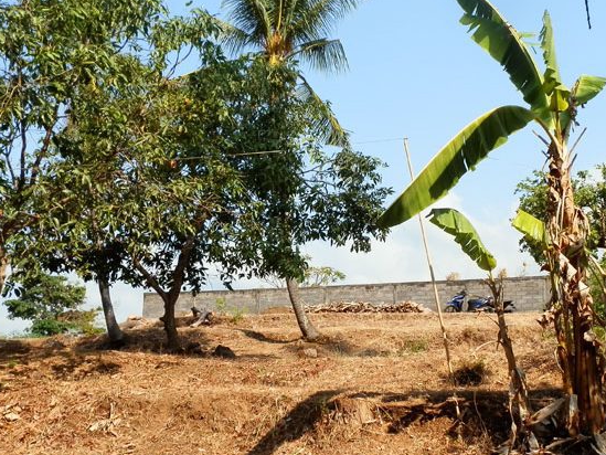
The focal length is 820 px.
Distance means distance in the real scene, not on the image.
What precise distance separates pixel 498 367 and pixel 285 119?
6.35 metres

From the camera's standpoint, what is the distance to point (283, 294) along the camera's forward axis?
1160 inches

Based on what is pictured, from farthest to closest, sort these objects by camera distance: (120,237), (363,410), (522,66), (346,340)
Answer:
(346,340)
(120,237)
(363,410)
(522,66)

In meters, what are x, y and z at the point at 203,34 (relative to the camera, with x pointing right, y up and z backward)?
(-1.64, 3.20, -13.90)

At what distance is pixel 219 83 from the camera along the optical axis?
47.3 ft

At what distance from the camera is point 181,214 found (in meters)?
13.3

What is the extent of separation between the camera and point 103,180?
41.3ft

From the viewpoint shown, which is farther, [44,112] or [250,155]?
[250,155]

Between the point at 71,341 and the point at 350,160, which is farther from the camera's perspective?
the point at 71,341

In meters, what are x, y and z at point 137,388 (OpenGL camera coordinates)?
(-2.65, -2.59, -13.37)

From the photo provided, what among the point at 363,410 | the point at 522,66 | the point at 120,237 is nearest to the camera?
the point at 522,66

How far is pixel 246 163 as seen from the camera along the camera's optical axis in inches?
621

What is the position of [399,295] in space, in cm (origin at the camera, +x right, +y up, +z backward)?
(346, -244, -2930)

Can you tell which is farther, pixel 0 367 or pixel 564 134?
pixel 0 367

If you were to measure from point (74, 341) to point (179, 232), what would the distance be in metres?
7.87

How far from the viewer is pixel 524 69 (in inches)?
340

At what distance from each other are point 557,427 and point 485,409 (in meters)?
1.23

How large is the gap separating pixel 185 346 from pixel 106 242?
3.85 metres

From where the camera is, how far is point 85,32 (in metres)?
12.8

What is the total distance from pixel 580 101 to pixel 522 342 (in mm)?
9482

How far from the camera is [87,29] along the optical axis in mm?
12797

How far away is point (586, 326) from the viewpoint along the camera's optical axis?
8834mm

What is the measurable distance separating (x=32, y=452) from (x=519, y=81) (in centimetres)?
815
